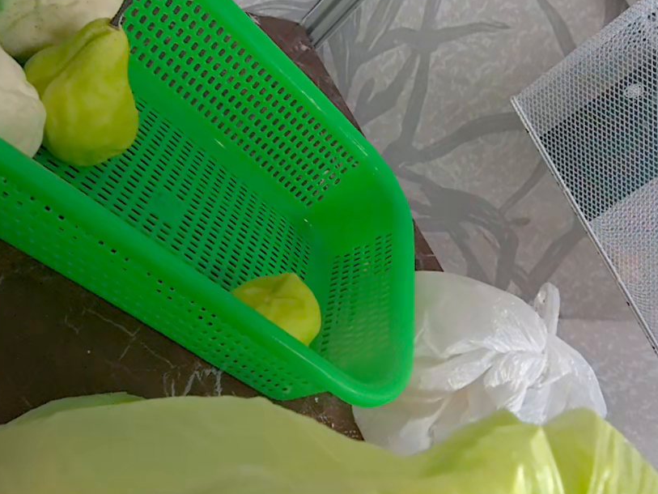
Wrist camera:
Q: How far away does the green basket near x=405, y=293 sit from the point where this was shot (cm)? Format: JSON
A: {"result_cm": 46.1}
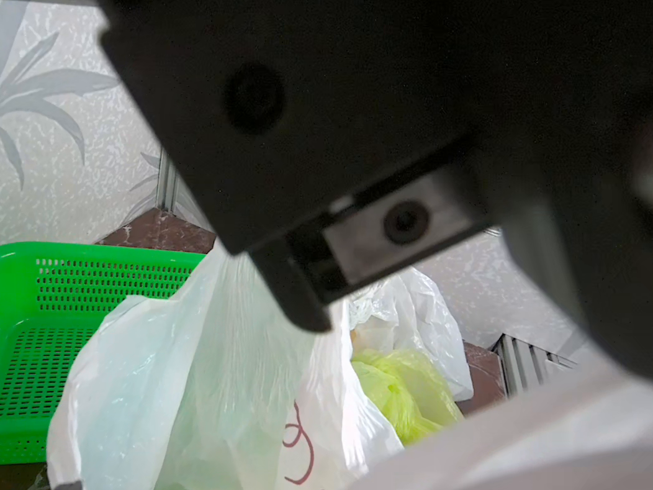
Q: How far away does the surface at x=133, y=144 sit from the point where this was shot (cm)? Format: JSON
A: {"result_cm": 74.4}
